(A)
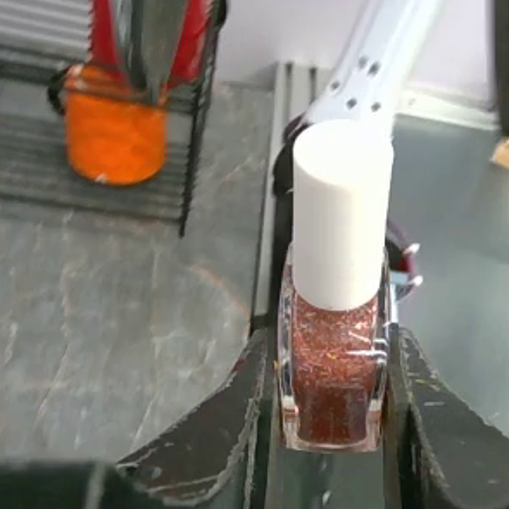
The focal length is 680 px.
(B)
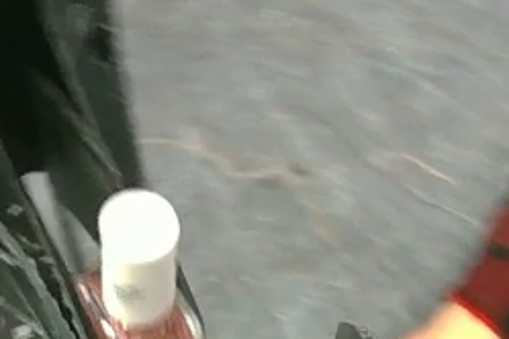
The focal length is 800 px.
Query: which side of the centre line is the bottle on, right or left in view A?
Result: Right.
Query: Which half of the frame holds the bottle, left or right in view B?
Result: Left.
